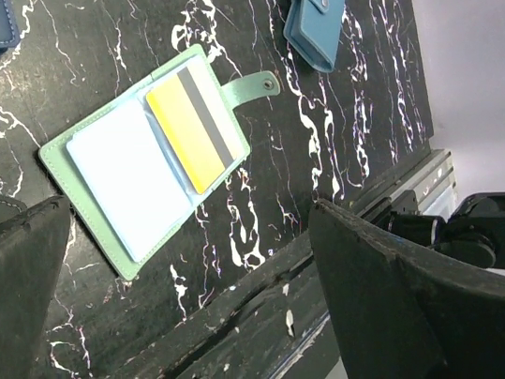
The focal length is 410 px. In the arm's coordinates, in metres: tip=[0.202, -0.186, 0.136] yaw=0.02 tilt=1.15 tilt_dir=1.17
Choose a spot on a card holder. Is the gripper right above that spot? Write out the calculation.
Card holder: at (258, 85)
Where the gripper would land: (50, 204)
Gap right in the image ≈ 0.157 m
Gap up in the image ≈ 0.097 m
Image right, in the arm's axes = (cos(yaw), sin(yaw)) = (cos(0.02), sin(0.02)) = (1.000, 0.020)
Image up, in the arm's axes = (-sin(yaw), cos(yaw)) = (-0.020, 1.000)
Move = gap right × image right + gap up × image up = 0.157 × (1.000, 0.020) + 0.097 × (-0.020, 1.000) = (0.155, 0.100) m
New position = tip + move = (0.202, -0.186) + (0.155, 0.100) = (0.357, -0.086) m
Length of the move = √(0.155² + 0.100²) = 0.184 m
Lined up (within 0.02 m)? 0.184 ≥ 0.02, so no
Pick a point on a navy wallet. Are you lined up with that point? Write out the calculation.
Navy wallet: at (313, 26)
Where the gripper would land: (50, 204)
Gap right in the image ≈ 0.249 m
Gap up in the image ≈ 0.176 m
Image right, in the arm's axes = (cos(yaw), sin(yaw)) = (cos(0.02), sin(0.02)) = (1.000, 0.020)
Image up, in the arm's axes = (-sin(yaw), cos(yaw)) = (-0.020, 1.000)
Move = gap right × image right + gap up × image up = 0.249 × (1.000, 0.020) + 0.176 × (-0.020, 1.000) = (0.245, 0.181) m
New position = tip + move = (0.202, -0.186) + (0.245, 0.181) = (0.447, -0.005) m
Length of the move = √(0.245² + 0.181²) = 0.305 m
Lined up (within 0.02 m)? 0.305 ≥ 0.02, so no
